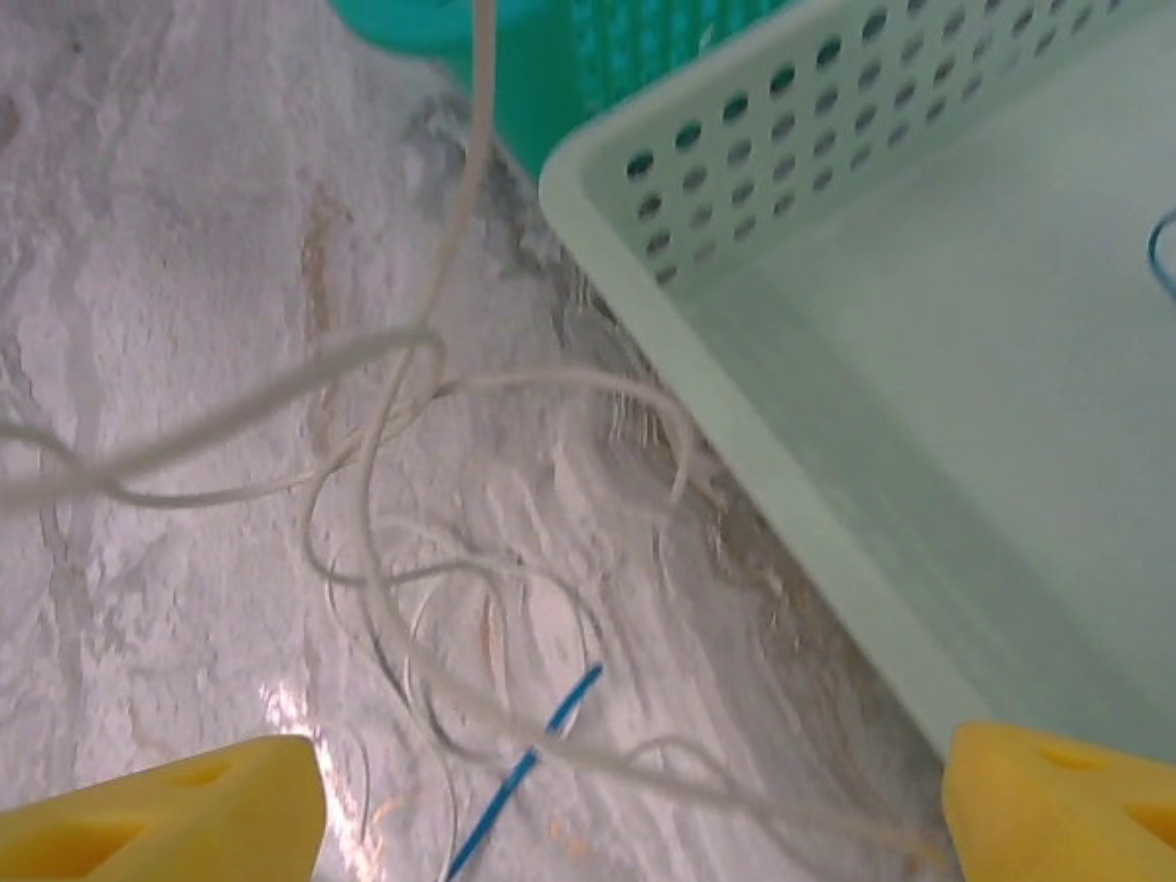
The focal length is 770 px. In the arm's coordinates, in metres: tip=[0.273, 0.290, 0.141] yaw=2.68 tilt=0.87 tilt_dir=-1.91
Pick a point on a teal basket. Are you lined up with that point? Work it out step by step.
Teal basket: pixel (575, 58)
Spot straight below the gripper: (698, 791)
Gap right in the picture ≈ -0.017 m
Gap up in the picture ≈ 0.179 m
Picture right, in the arm's axes = (cos(yaw), sin(yaw)) = (cos(2.68), sin(2.68)) = (-0.895, 0.445)
Picture up, in the arm's axes = (-sin(yaw), cos(yaw)) = (-0.445, -0.895)
Move = gap right × picture right + gap up × picture up = -0.017 × (-0.895, 0.445) + 0.179 × (-0.445, -0.895) = (-0.064, -0.168) m
New position = tip + move = (0.273, 0.290) + (-0.064, -0.168) = (0.209, 0.122) m
Length of the move = √((-0.064)² + (-0.168)²) = 0.180 m
Lined up (within 0.02 m)? 0.180 ≥ 0.02, so no
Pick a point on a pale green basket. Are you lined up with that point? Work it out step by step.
Pale green basket: pixel (865, 227)
Spot straight below the gripper: (698, 791)
Gap right in the picture ≈ 0.066 m
Gap up in the picture ≈ 0.172 m
Picture right, in the arm's axes = (cos(yaw), sin(yaw)) = (cos(2.68), sin(2.68)) = (-0.895, 0.445)
Picture up, in the arm's axes = (-sin(yaw), cos(yaw)) = (-0.445, -0.895)
Move = gap right × picture right + gap up × picture up = 0.066 × (-0.895, 0.445) + 0.172 × (-0.445, -0.895) = (-0.136, -0.125) m
New position = tip + move = (0.273, 0.290) + (-0.136, -0.125) = (0.137, 0.165) m
Length of the move = √((-0.136)² + (-0.125)²) = 0.185 m
Lined up (within 0.02 m)? 0.185 ≥ 0.02, so no
